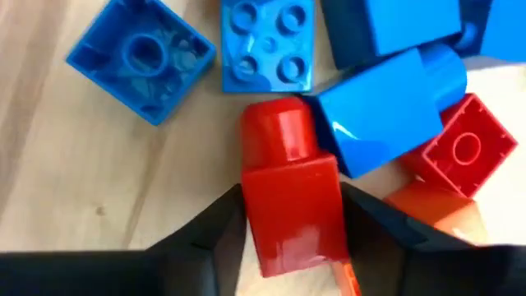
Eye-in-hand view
If a robot misplaced the small red block located at x=292, y=197 onto the blue block located at x=386, y=111's location, which direction in the image fixes it, right or left?
[A] left
[B] right
[A]
Scanning upward from the bottom edge of the image, which of the blue block located at x=386, y=111 or the small red block located at x=292, y=197 do you hit first?
[A] the small red block
[B] the blue block
[A]
If the blue block located at x=386, y=111 slides left in the image, does the sideways gap between it and the small red block located at x=292, y=197 get smaller?
[A] no
[B] yes
[B]
